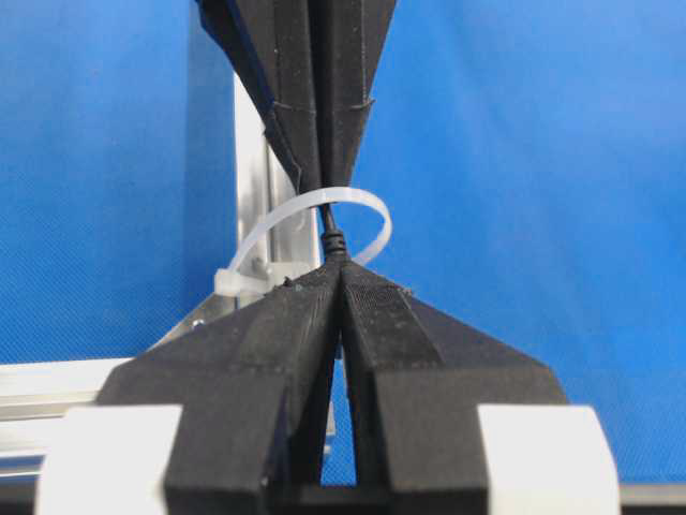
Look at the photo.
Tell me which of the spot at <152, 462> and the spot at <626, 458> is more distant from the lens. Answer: The spot at <626, 458>.
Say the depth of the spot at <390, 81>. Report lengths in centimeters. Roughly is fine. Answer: 34 cm.
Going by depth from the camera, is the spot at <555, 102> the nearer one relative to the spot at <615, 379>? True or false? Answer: False.
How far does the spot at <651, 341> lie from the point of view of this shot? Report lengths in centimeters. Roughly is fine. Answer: 27 cm.
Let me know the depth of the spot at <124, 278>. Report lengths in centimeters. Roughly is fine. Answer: 26 cm.
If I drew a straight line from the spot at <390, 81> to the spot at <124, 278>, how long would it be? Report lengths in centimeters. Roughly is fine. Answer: 16 cm.
